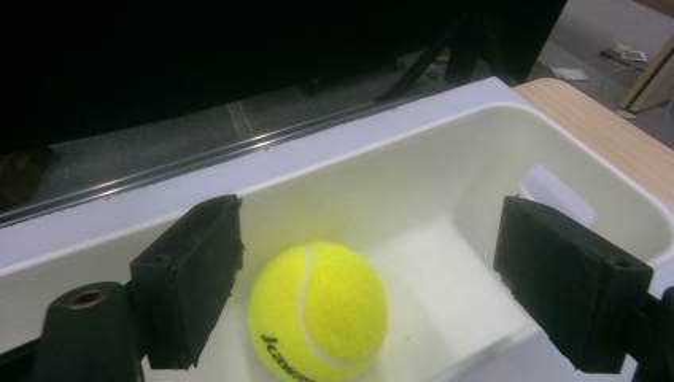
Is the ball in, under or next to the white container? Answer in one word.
In
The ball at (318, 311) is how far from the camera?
14.5 centimetres
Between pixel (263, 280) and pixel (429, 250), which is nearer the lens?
pixel (263, 280)
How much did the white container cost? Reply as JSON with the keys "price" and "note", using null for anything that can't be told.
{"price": null, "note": "The photo doesn't show what the container cost, so I can't tell."}
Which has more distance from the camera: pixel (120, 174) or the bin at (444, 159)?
pixel (120, 174)
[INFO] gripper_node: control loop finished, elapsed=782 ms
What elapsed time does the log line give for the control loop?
The log line gives an elapsed time of 782 ms.
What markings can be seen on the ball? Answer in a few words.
A pale curved seam and dark lettering
